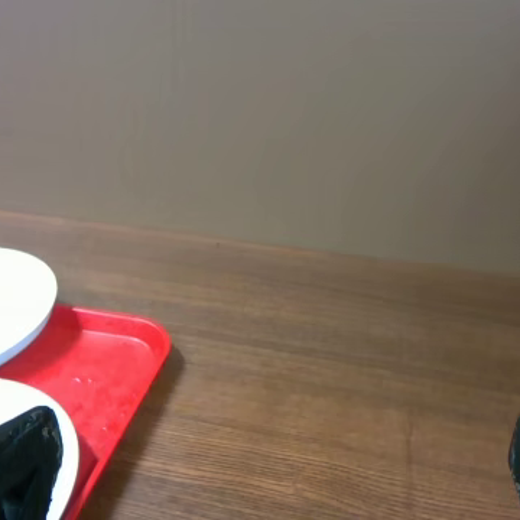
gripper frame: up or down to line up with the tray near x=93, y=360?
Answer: Down.
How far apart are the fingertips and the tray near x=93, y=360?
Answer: 0.333m.
